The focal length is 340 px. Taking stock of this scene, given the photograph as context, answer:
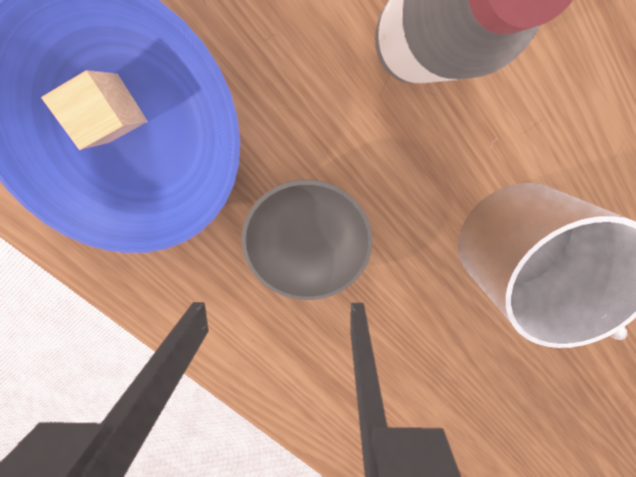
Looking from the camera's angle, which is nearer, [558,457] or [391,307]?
[391,307]

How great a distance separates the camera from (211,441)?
1617mm

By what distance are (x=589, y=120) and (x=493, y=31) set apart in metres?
0.178

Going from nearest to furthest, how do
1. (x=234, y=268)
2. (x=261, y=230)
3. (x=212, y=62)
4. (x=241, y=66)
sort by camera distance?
(x=212, y=62), (x=241, y=66), (x=261, y=230), (x=234, y=268)

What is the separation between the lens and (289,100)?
23.3cm

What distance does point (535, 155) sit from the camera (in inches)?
9.75

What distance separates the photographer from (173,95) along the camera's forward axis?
0.746 ft

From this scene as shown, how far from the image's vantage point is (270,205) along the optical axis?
249 millimetres

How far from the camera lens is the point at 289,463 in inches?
66.13

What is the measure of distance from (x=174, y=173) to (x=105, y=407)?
68.19 inches

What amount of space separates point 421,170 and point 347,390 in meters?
0.221

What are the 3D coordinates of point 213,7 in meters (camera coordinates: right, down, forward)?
(-0.065, -0.143, 0.212)

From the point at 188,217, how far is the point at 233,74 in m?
0.101

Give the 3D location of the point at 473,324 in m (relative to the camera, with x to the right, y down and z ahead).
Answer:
(0.139, 0.077, 0.305)

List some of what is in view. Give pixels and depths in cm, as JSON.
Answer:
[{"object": "bowl", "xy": [307, 239], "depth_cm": 26.8}, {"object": "mug", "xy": [561, 273], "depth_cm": 26.8}, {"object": "cube", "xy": [94, 108], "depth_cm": 20.0}, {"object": "bottle", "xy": [457, 36], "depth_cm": 12.8}]

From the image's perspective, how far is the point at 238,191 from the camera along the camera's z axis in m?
0.257

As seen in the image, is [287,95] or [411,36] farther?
[287,95]

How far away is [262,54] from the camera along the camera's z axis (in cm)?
22.2
